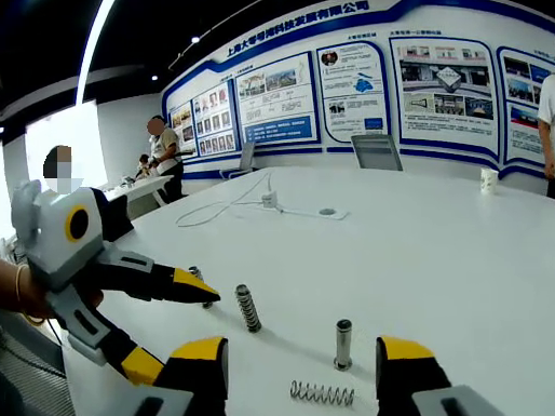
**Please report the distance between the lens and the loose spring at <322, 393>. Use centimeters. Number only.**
13.7

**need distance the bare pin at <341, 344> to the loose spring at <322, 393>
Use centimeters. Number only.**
5.0

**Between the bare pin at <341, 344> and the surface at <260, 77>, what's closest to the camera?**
bare pin at <341, 344>

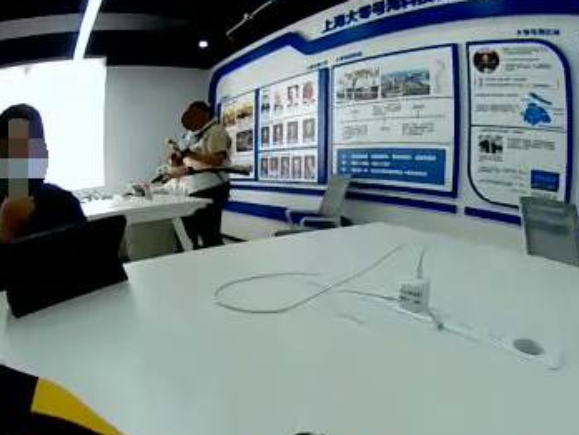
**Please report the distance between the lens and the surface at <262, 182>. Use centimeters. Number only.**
394.0

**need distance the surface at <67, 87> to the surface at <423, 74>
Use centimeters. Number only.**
400.3

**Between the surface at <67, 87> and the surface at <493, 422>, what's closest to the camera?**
surface at <493, 422>

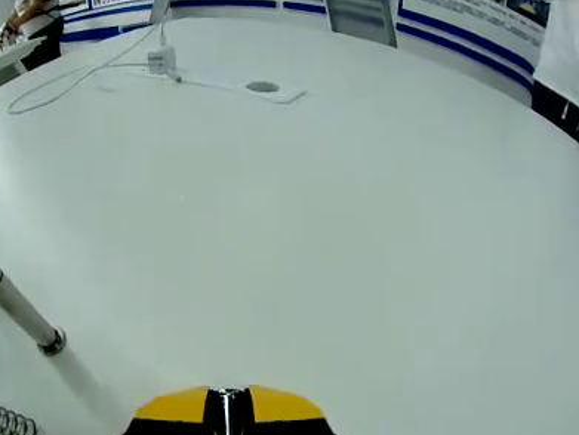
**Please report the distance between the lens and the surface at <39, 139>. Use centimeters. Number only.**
25.7

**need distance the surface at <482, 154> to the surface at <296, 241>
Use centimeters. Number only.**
28.0

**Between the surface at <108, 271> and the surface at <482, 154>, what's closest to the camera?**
surface at <108, 271>

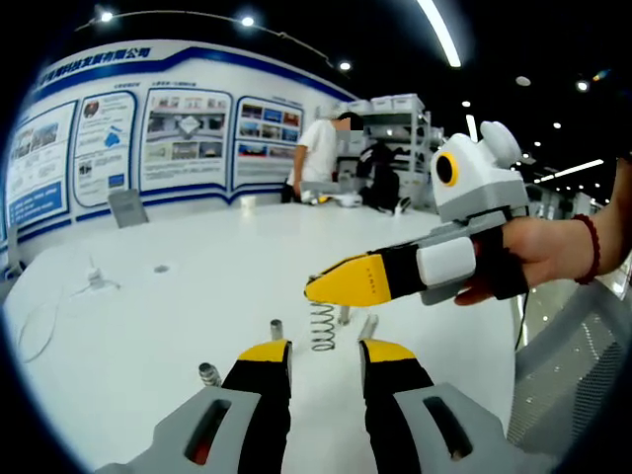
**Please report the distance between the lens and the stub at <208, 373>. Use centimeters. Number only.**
11.6

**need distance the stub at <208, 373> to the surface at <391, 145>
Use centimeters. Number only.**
384.2

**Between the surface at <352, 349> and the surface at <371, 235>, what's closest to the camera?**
surface at <352, 349>

